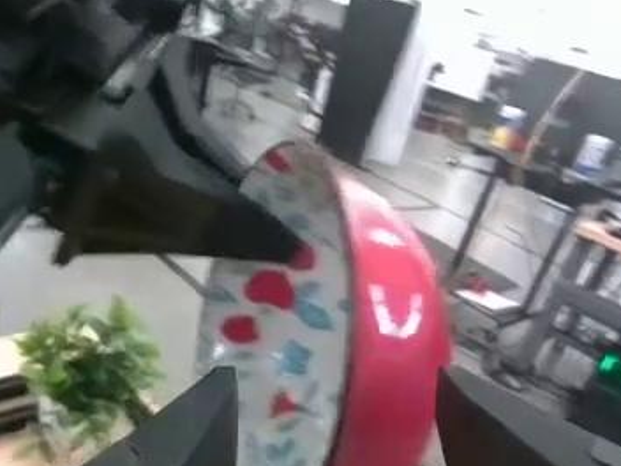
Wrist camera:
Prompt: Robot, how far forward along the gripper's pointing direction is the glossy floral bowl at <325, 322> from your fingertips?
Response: 0.101 m.

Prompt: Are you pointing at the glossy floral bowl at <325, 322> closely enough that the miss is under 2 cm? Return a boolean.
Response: False

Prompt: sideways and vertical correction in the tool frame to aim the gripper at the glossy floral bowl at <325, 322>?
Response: Right 0.005 m, down 0.032 m.

